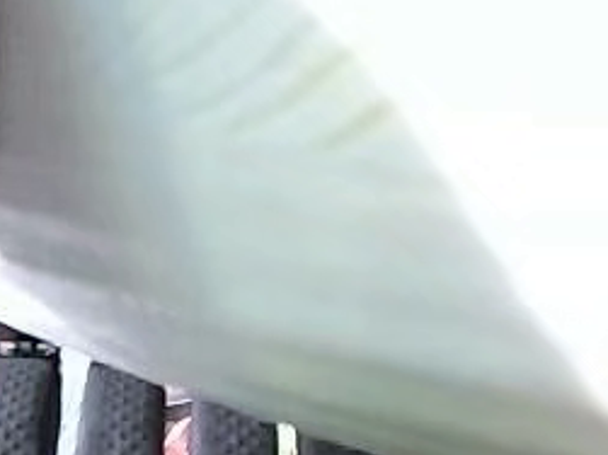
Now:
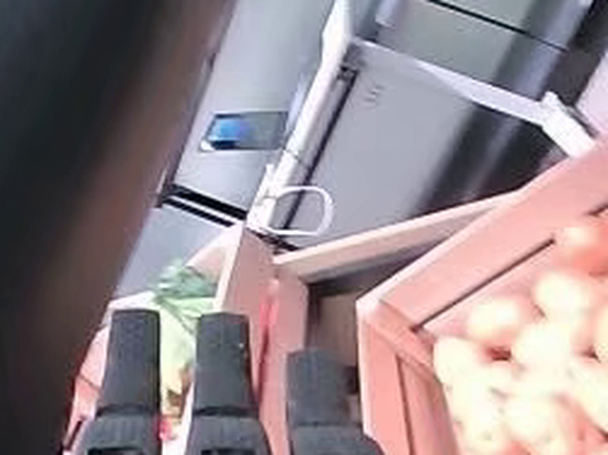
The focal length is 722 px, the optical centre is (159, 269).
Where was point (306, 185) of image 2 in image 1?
hidden
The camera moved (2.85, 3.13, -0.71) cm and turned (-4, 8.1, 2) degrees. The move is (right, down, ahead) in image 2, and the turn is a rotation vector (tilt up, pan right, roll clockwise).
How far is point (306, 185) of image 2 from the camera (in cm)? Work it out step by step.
Same point in image 1: hidden, so can't triangulate
Depth by eye ~ 184.7 cm
